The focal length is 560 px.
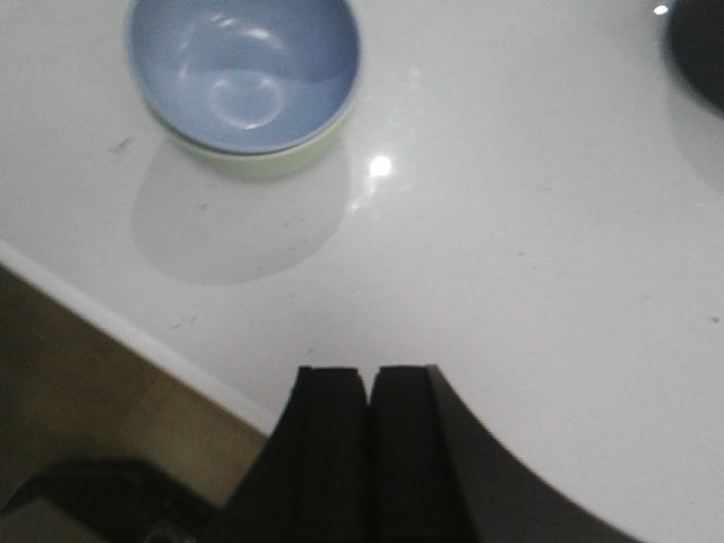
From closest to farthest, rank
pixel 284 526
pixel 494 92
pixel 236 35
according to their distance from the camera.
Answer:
pixel 284 526, pixel 236 35, pixel 494 92

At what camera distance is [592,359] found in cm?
33.7

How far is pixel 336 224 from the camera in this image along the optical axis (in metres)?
0.36

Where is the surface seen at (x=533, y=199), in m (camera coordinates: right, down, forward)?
(0.119, -0.040, 0.379)

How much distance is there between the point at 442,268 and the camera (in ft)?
1.17

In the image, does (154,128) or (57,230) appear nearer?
(57,230)

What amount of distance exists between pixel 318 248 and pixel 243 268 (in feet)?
0.16

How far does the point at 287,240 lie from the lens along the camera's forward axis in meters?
0.36

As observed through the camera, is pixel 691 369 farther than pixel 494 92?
No

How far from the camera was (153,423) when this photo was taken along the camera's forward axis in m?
1.00

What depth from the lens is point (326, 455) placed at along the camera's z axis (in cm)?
8.6

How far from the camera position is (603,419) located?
32.3 centimetres

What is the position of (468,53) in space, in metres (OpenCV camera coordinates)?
(0.084, -0.156, 0.427)

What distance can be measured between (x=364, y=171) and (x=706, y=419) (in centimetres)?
25.6

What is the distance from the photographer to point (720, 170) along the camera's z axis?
0.40 m

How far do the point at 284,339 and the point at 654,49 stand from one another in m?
0.36

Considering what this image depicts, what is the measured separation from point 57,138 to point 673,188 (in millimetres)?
423

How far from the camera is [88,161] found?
376 mm

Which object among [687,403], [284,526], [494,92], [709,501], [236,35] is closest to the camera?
[284,526]

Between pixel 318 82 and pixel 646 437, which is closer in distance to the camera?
pixel 646 437

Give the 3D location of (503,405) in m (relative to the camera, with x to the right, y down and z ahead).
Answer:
(0.084, 0.085, 0.324)

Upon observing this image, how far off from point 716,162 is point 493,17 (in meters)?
0.20

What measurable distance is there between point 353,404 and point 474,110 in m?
0.35
